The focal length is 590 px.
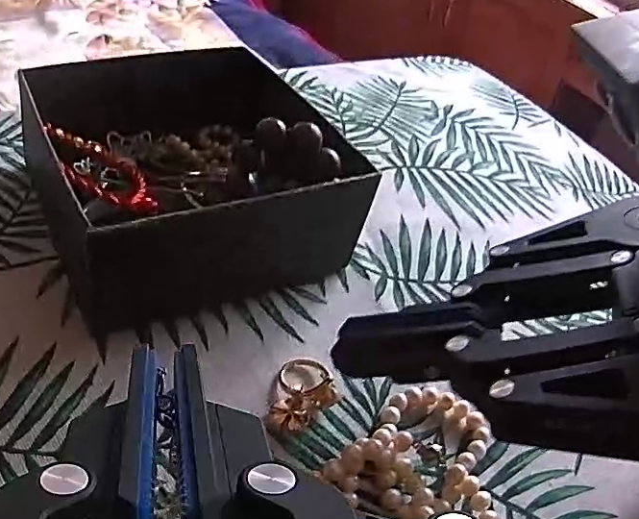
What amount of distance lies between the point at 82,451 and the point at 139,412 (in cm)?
1.3

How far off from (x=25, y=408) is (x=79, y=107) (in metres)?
0.162

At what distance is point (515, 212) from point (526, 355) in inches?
8.42

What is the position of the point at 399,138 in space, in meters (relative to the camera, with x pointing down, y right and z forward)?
(-0.080, 0.056, 0.397)

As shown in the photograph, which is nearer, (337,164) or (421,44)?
(337,164)

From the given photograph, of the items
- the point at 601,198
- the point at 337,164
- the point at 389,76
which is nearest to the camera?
the point at 337,164

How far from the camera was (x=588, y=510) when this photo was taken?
0.219 meters

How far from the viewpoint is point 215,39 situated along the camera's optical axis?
3.814ft

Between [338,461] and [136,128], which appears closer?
[338,461]

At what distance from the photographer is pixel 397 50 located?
1.672m

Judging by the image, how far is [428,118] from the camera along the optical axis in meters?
0.433

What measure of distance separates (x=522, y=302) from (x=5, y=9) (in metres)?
1.284

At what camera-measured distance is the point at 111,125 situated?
296 mm

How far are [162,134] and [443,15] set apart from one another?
1403mm

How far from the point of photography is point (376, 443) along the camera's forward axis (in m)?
0.207

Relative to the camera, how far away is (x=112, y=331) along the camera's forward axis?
22.5cm

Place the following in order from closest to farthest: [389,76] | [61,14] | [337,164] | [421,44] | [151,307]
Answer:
[151,307] → [337,164] → [389,76] → [61,14] → [421,44]

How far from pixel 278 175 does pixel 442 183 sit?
15.8 cm

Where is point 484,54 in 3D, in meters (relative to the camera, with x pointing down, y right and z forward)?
(-0.519, 0.459, 1.459)

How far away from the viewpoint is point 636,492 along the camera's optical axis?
0.230 m

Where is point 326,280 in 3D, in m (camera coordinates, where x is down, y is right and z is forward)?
(0.010, 0.003, 0.279)

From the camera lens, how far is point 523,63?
1387 mm

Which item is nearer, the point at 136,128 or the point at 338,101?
the point at 136,128
